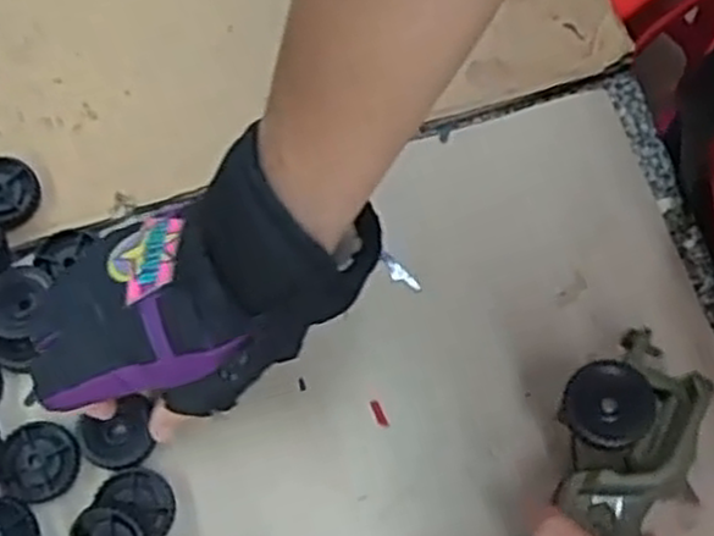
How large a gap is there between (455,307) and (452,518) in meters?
0.125

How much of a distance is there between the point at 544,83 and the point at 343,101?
254 mm

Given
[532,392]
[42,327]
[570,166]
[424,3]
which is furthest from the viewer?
[570,166]

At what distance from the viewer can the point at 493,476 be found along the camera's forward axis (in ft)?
1.637

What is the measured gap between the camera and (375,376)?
0.527 m

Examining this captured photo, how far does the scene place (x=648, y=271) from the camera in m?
0.544

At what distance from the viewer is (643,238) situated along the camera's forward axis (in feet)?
1.820

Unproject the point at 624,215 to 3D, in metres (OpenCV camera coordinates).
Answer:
(0.167, -0.032, 0.561)

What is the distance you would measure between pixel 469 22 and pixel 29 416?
0.340m

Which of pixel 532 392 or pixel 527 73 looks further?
pixel 527 73

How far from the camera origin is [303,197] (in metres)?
0.396

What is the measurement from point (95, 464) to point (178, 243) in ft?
0.479

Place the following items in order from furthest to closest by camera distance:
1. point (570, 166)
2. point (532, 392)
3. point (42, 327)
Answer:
point (570, 166), point (532, 392), point (42, 327)

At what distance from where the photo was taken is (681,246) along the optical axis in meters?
0.550

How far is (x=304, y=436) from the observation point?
1.687 feet

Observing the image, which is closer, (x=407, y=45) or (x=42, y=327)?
(x=407, y=45)

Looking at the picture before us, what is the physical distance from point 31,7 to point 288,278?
1.075ft

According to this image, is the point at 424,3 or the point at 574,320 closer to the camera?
the point at 424,3

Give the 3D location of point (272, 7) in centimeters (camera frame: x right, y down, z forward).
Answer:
(-5.5, -17.0, 60.9)

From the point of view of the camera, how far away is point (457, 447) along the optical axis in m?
0.508

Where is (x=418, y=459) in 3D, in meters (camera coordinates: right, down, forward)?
(0.035, 0.109, 0.507)

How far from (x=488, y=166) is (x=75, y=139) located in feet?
0.853

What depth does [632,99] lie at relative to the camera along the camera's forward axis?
1.914ft
